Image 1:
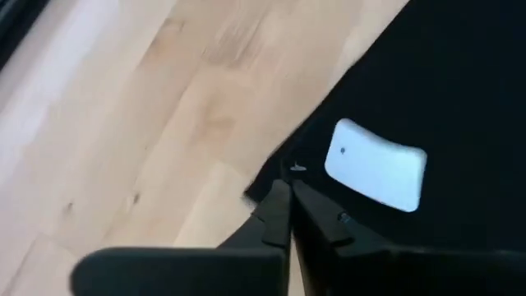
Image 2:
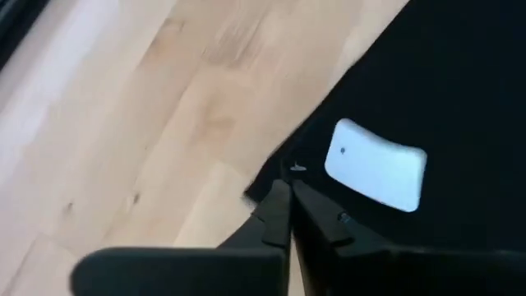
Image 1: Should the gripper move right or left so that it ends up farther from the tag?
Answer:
Left.
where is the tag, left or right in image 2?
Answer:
Right.
